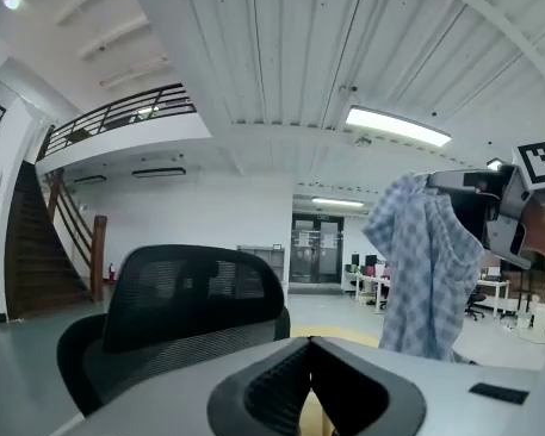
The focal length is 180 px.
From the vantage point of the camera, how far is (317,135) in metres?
2.32

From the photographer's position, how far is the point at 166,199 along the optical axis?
3.63 metres

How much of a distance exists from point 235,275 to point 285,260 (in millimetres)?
2933

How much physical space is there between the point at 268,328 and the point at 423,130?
6.997 feet

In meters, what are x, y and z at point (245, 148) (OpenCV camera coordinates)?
(-0.470, -1.164, 3.005)

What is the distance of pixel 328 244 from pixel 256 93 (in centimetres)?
398.1

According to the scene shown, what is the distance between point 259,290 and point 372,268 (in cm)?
401.3

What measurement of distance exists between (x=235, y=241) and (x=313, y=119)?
237.4 centimetres

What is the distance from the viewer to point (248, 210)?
11.411 feet

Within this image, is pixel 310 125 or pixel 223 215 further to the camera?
pixel 223 215

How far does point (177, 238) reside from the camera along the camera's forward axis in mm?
3429

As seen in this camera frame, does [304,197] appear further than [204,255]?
Yes

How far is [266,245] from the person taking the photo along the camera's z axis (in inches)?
130.39

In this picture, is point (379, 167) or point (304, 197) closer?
point (379, 167)

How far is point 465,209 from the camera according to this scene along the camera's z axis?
0.17m

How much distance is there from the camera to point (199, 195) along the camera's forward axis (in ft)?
11.81

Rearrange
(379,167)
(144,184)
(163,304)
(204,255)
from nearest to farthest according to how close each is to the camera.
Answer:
(163,304)
(204,255)
(379,167)
(144,184)

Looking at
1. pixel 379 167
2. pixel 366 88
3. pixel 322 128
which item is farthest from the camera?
pixel 379 167

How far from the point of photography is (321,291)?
15.166 ft

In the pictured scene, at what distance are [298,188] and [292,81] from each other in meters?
2.75

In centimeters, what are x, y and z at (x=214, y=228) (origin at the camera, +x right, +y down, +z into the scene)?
(-111.4, 17.7, 343.1)

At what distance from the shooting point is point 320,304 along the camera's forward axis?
385.2cm

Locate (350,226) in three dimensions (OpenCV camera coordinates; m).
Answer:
(2.222, 0.221, 4.868)
